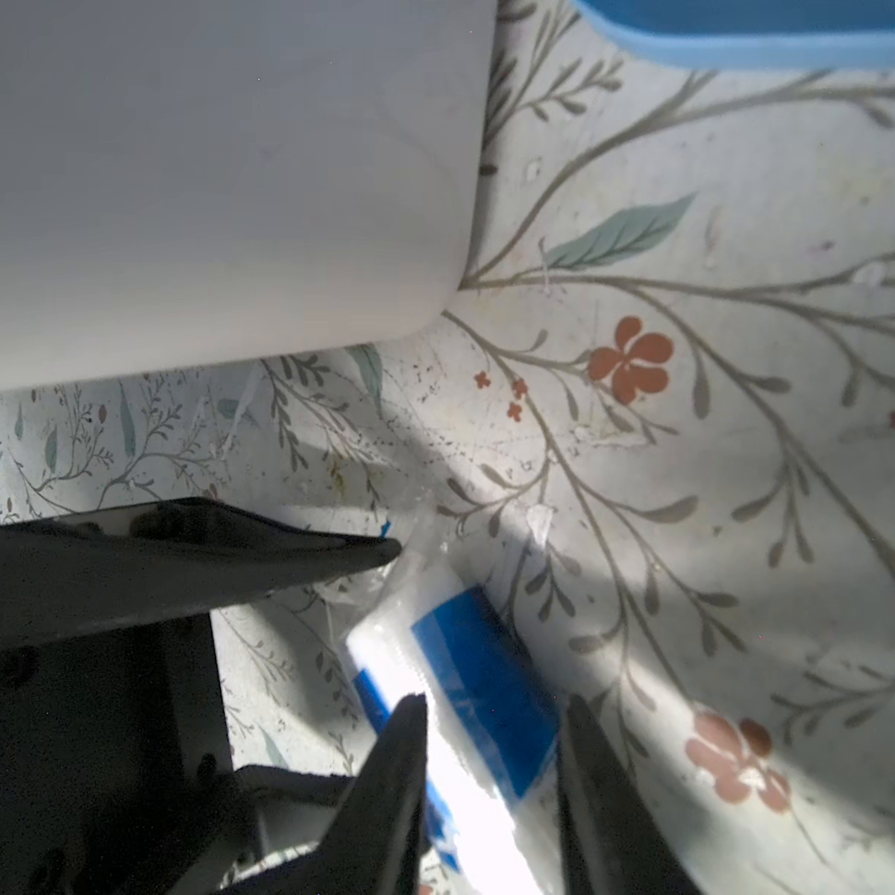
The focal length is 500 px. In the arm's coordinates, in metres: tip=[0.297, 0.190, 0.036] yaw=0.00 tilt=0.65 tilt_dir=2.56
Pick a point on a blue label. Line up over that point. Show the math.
Blue label: pixel (475, 667)
Spot straight below the gripper: (517, 688)
Gap right in the image ≈ -0.008 m
Gap up in the image ≈ 0.003 m
Image right, in the arm's axes = (cos(yaw), sin(yaw)) = (cos(0.00), sin(0.00)) = (1.000, 0.000)
Image up, in the arm's axes = (-sin(yaw), cos(yaw)) = (0.000, 1.000)
Move = gap right * image right + gap up * image up = -0.008 * (1.000, 0.000) + 0.003 * (0.000, 1.000) = (-0.008, 0.003) m
New position = tip + move = (0.297, 0.190) + (-0.008, 0.003) = (0.289, 0.193) m
Distance to move = sqrt((-0.008)^2 + 0.003^2) = 0.009 m
Lined up before the move (within 0.02 m)? 0.009 < 0.02, so yes
